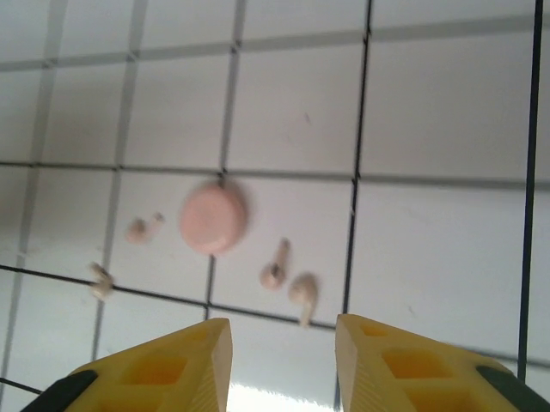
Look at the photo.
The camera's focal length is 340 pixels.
**Question:** How far is the surface at (549, 277) from the earbuds near (302, 291), in centimeters? Return JSON.
**Answer:** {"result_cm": 14.2}

**Question:** From the camera, how far is the earbuds near (302, 291), in centimeters? Return JSON.
**Answer:** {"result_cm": 23.0}

**Question:** Measure how far the surface at (313, 362) and the surface at (375, 221) are from each other. I need it in centimeters. Return JSON.
**Answer:** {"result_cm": 10.2}

**Question:** Give the depth of the surface at (275, 63) relative to the camera. I need it in centimeters. Return JSON.
**Answer:** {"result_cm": 25.3}

**Question:** From where this photo was taken, how far away is the surface at (375, 221), in centimeters? Return JSON.
**Answer:** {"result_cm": 22.1}

**Question:** Work out how far the surface at (158, 122) is from the camera's viewpoint. I need it in centimeters. Return JSON.
**Answer:** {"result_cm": 28.1}

**Question:** What's the depth of the surface at (67, 89) in this frame, in centimeters? Return JSON.
**Answer:** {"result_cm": 31.7}

